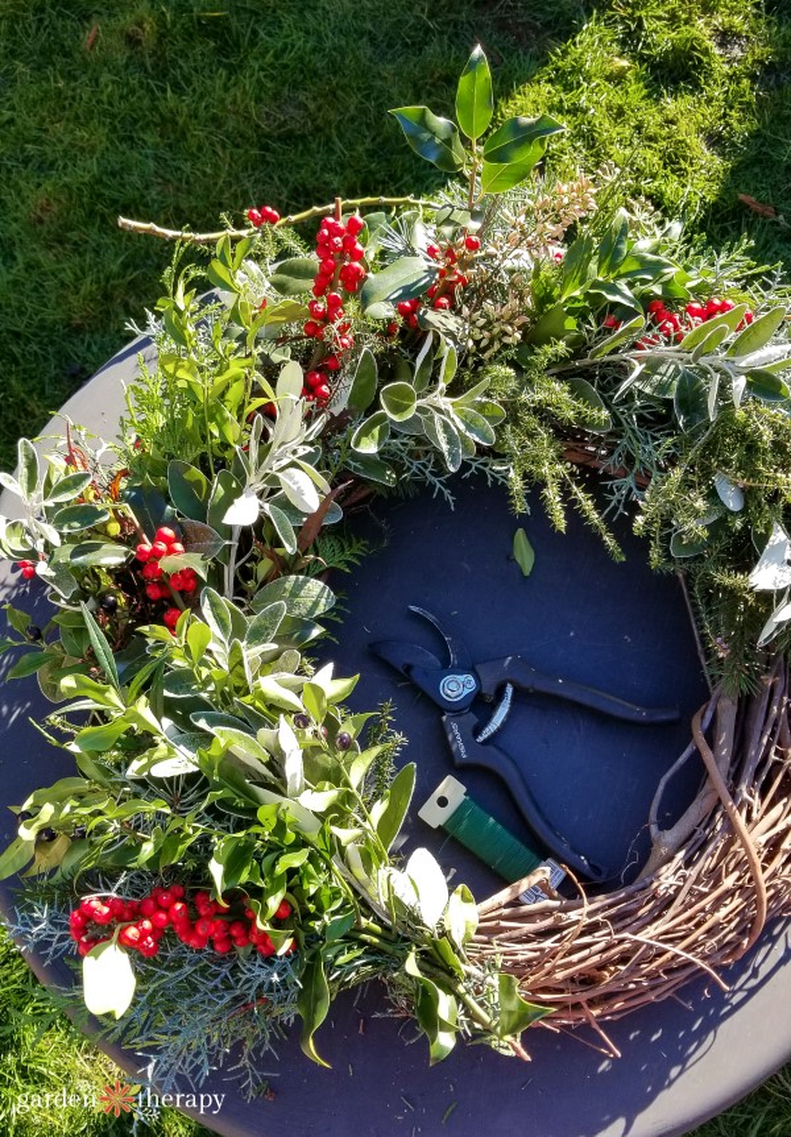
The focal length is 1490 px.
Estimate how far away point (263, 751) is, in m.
0.819
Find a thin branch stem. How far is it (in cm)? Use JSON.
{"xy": [278, 224], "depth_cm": 96.1}
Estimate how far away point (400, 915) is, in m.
0.839
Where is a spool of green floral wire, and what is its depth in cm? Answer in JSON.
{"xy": [484, 834], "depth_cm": 91.2}
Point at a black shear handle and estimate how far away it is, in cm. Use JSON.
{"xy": [566, 692], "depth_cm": 94.3}
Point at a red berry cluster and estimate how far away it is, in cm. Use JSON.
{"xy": [172, 916], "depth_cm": 83.0}
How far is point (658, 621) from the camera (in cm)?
96.9
